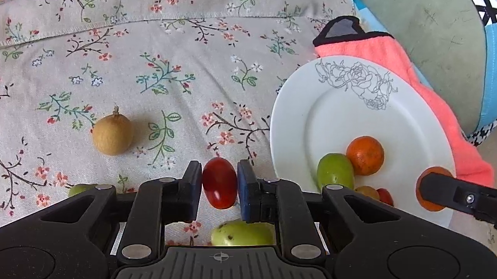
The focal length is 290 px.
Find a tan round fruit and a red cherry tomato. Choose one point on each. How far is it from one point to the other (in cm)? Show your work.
Tan round fruit: pixel (112, 133), depth: about 17.3 cm
Red cherry tomato: pixel (219, 182), depth: about 13.9 cm
Difference in the image plane: about 7.0 cm
Depth difference = 17.3 - 13.9 = 3.4 cm
Straight-line distance = sqrt(difference in the image plane^2 + depth difference^2) = sqrt(7.0^2 + 3.4^2) = 7.8 cm
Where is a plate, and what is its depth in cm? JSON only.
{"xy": [338, 109], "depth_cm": 24.4}
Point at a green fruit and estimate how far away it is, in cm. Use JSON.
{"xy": [241, 233], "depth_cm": 15.4}
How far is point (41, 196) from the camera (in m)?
0.16
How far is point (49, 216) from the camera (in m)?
0.07
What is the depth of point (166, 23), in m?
0.28
